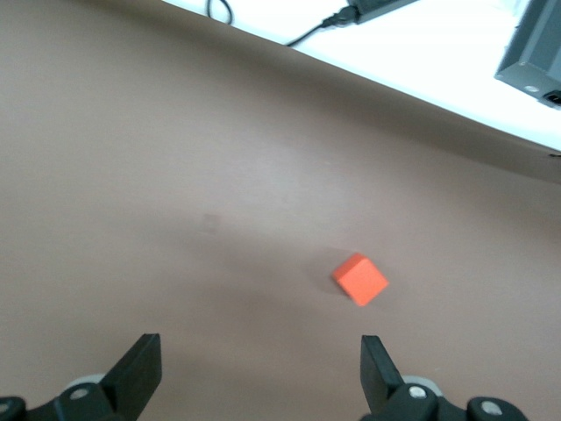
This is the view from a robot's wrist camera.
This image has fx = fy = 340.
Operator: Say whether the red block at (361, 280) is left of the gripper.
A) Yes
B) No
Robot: B
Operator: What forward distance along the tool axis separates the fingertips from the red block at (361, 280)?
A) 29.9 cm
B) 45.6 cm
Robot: A
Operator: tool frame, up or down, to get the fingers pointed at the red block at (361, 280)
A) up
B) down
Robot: B
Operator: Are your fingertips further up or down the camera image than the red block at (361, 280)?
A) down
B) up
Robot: A
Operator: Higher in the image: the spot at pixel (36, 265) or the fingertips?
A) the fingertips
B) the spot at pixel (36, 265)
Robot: B
